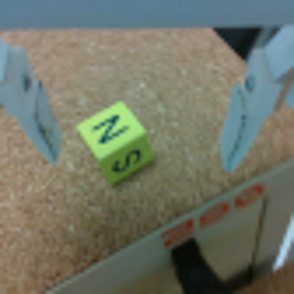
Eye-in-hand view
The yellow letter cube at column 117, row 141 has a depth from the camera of 228mm.
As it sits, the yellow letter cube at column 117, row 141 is 35mm tall.
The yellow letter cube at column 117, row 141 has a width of 35mm.
